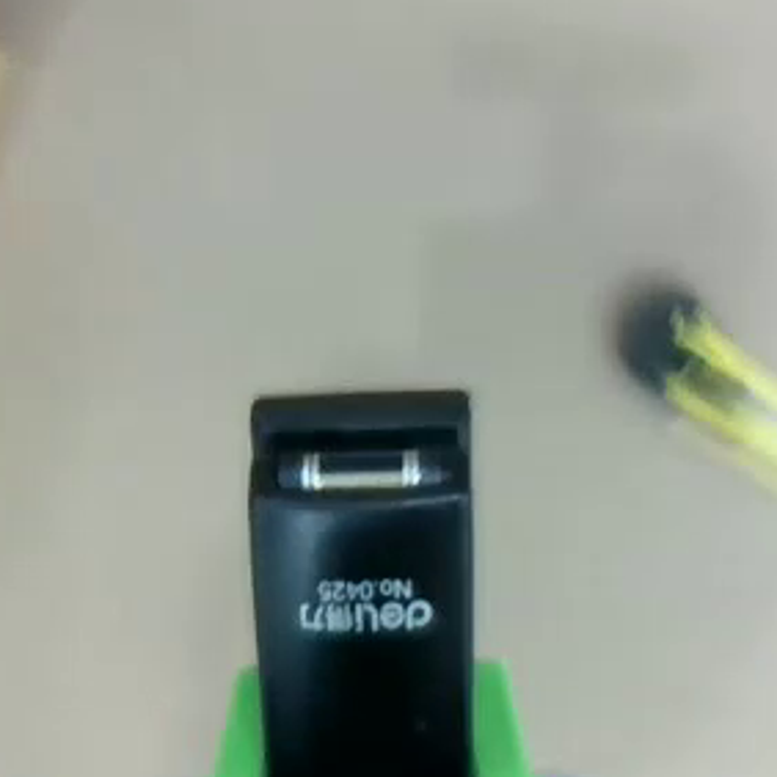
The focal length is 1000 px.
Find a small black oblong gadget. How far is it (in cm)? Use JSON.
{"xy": [362, 646], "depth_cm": 11.7}
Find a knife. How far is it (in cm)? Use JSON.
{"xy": [772, 414], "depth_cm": 36.4}
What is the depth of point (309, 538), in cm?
11.6
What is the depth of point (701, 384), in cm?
35.8
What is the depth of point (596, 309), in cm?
35.8
